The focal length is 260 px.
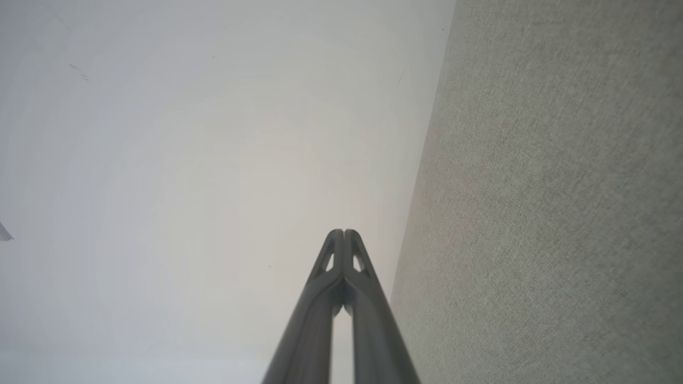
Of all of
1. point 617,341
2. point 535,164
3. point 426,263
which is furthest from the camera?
point 426,263

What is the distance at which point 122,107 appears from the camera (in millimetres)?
446

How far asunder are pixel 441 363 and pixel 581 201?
9.89 inches

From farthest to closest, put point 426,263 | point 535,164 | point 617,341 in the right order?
1. point 426,263
2. point 535,164
3. point 617,341

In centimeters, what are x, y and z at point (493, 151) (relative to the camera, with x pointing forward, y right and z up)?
(20.1, 11.7, 3.0)

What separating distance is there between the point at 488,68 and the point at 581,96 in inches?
3.78

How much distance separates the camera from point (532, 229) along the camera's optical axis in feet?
0.530

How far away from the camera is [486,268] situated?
207 millimetres

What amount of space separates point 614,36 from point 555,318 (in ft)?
0.479

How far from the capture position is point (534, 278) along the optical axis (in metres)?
0.160

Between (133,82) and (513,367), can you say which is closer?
(513,367)

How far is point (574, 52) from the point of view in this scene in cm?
13.2

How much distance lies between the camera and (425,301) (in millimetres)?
337

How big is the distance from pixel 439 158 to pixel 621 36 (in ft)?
0.652

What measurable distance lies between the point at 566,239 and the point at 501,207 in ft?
0.174

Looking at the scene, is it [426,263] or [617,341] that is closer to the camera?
[617,341]

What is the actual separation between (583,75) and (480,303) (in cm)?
17.4

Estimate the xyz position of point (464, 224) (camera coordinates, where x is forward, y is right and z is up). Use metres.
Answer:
(0.241, 0.113, -0.030)

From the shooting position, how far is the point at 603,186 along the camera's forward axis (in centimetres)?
11.9

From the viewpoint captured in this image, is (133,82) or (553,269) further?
(133,82)

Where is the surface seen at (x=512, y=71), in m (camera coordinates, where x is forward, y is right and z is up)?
(0.181, 0.120, 0.084)

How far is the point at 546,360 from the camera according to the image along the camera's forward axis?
151 mm

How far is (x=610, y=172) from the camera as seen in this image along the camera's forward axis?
0.116 m
